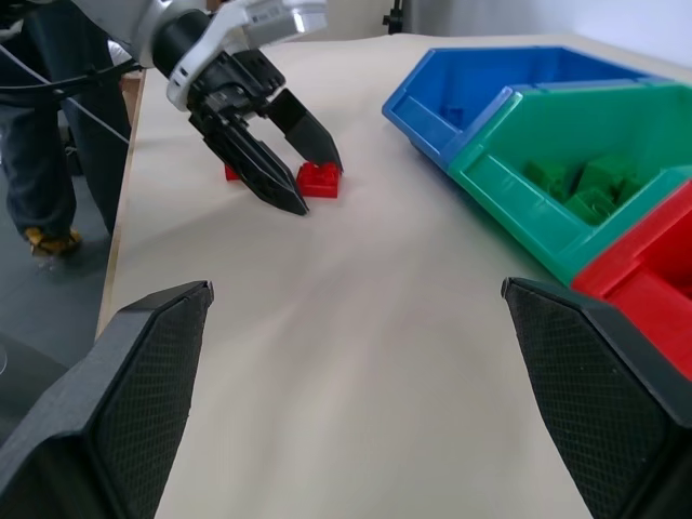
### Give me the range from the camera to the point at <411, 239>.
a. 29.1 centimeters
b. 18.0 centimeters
a

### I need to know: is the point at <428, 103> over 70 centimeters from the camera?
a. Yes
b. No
b

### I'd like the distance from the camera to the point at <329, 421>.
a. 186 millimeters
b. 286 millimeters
a

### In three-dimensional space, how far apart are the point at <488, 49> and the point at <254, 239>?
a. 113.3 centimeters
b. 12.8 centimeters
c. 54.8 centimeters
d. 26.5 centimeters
d

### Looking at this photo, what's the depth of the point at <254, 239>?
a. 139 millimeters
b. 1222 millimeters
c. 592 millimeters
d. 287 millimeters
d

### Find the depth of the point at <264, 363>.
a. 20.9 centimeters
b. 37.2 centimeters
a

